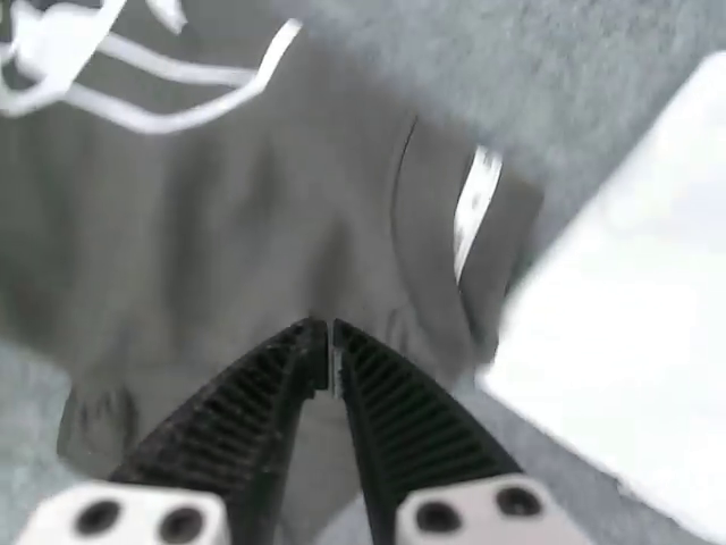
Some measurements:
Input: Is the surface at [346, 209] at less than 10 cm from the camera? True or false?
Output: false
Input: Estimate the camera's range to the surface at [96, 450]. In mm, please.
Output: 214 mm
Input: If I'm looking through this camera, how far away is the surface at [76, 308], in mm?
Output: 194 mm
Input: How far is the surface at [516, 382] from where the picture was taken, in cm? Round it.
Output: 20 cm
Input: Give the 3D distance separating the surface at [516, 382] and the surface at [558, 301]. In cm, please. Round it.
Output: 3 cm
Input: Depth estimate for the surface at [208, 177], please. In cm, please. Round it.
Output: 18 cm
